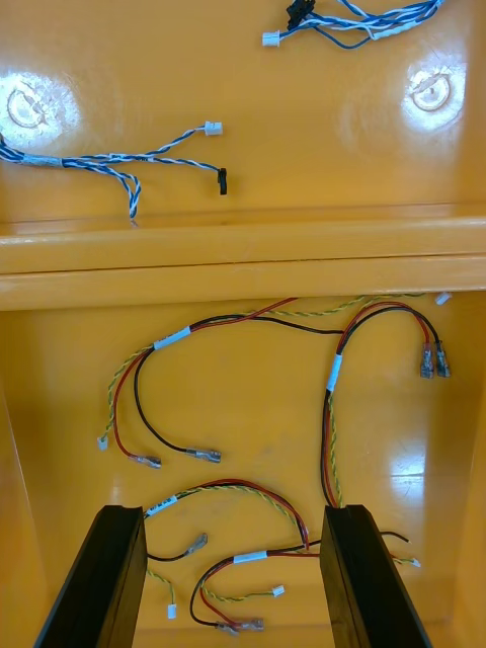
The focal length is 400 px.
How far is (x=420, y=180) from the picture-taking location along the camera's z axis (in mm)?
214

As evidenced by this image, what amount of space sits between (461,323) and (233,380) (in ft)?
0.460

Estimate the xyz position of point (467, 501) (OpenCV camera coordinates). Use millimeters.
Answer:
(161, 123, 273)

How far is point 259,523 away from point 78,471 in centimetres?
12.8

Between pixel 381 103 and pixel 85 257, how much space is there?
16.6cm

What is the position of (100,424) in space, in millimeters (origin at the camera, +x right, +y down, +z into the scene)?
(-85, 64, 252)

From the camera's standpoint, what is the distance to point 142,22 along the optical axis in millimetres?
191

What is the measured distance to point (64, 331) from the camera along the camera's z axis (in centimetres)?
23.5

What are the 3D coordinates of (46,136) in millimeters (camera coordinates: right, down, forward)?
(-98, -97, 205)

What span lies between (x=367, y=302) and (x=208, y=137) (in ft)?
0.414

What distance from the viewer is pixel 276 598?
0.964 feet

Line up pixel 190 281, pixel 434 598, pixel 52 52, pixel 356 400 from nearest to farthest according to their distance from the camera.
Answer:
pixel 190 281, pixel 52 52, pixel 356 400, pixel 434 598

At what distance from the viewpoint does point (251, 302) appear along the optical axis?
230mm

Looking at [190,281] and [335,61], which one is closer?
[190,281]

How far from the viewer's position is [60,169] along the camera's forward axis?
21.0 centimetres

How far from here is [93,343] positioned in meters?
0.237

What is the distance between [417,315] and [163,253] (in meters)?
0.156

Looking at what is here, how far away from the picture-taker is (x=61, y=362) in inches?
9.47

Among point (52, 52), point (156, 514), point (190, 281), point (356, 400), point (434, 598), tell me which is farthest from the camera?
point (434, 598)

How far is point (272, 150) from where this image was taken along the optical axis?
0.208m

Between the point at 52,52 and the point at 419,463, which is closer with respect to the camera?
the point at 52,52

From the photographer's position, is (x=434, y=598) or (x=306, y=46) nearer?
(x=306, y=46)

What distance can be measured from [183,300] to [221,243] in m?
0.028
